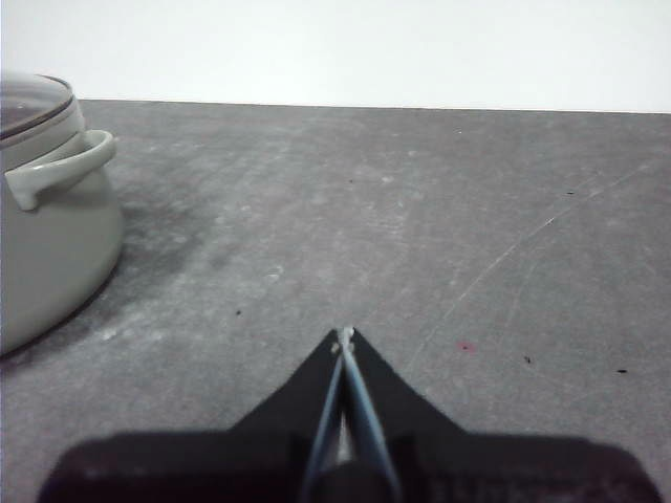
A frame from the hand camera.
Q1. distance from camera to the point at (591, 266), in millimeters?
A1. 367 millimeters

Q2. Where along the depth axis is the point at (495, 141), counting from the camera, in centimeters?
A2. 60.6 centimeters

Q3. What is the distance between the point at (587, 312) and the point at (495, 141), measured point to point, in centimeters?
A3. 33.8 centimeters

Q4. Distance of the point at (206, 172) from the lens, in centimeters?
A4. 56.5 centimeters

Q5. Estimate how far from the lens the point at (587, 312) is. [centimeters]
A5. 32.2 centimeters

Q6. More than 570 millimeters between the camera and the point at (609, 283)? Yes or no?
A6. no

